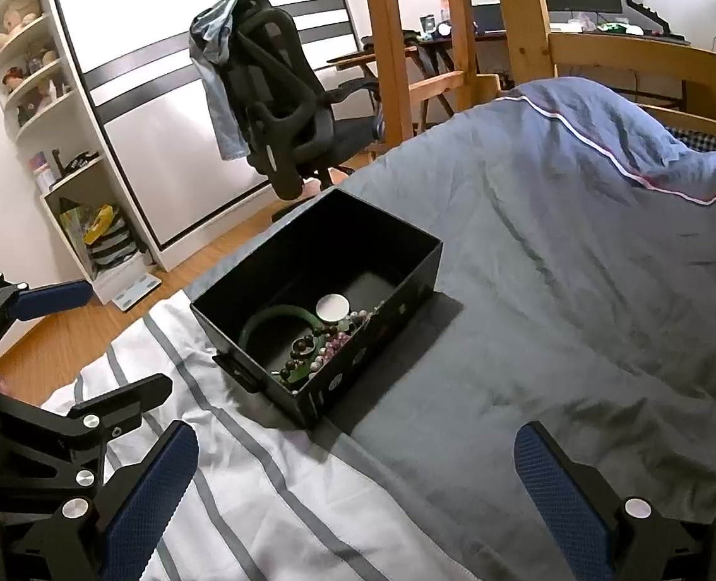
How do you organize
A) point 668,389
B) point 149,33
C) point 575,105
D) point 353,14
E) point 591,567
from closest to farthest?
point 591,567
point 668,389
point 575,105
point 149,33
point 353,14

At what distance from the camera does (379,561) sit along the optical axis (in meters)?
0.18

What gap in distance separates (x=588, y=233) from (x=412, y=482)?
289mm

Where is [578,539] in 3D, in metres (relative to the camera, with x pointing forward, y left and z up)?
(0.065, -0.051, -0.056)

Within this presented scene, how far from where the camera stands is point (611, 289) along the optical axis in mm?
285

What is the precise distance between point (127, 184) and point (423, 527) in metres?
2.07

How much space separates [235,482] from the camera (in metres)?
0.23

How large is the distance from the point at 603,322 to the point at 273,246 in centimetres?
28.3

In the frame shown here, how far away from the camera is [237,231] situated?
2080mm

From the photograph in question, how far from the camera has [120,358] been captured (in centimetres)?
31.3

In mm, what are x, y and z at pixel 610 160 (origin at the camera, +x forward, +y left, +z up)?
(411, -325, 176)

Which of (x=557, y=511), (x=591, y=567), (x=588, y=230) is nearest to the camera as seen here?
(x=591, y=567)

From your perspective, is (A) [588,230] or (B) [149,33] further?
(B) [149,33]

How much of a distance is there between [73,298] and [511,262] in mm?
354

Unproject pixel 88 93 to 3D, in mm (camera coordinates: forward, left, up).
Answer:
(1398, 1308, 998)

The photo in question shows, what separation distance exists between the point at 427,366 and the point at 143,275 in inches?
82.32

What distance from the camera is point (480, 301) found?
1.076ft

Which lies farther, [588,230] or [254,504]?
[588,230]

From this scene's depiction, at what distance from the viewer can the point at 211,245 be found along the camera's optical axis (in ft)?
6.63

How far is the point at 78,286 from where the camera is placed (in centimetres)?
20.1

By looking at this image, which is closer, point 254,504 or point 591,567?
point 591,567

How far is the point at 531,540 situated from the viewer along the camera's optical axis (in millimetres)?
166

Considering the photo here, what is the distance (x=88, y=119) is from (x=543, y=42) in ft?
6.36
